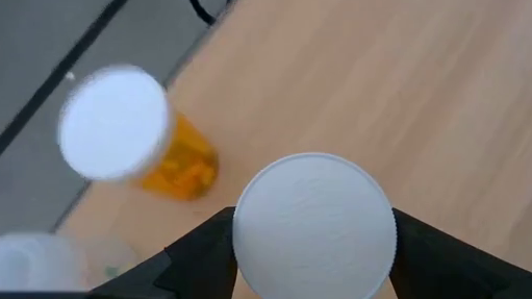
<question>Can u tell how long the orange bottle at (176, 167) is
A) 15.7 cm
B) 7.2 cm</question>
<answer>B)</answer>
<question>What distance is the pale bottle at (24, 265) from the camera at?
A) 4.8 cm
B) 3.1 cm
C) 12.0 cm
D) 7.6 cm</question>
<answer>C)</answer>
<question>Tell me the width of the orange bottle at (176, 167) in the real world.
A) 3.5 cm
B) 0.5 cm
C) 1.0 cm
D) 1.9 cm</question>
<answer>A)</answer>
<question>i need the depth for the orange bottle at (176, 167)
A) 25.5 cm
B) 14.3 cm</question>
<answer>B)</answer>
